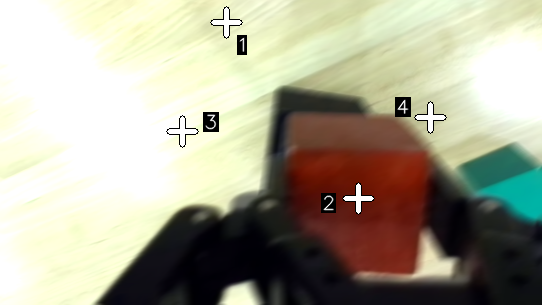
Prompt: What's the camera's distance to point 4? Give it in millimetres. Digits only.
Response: 325

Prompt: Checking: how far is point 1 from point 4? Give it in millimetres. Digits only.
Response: 175

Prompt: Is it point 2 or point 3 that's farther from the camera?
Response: point 3

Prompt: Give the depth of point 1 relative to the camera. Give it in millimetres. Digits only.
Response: 310

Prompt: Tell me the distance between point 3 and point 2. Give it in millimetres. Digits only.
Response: 224

